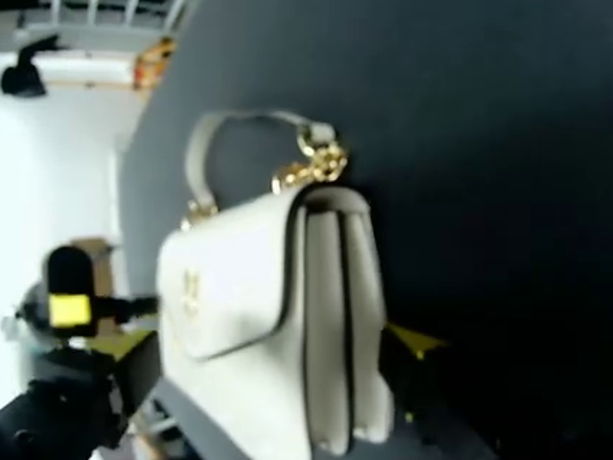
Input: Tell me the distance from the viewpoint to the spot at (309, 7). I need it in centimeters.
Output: It's 15.7 cm away.
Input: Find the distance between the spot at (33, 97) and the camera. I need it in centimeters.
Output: Around 180.9 cm.
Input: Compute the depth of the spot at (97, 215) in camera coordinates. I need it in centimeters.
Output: The camera is 216.7 cm from the spot at (97, 215).
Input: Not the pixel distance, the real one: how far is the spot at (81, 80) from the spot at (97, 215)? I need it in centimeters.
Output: That's roughly 145.4 cm.
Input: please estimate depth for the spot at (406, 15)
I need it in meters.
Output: About 0.111 m from the camera.
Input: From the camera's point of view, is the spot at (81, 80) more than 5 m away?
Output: No
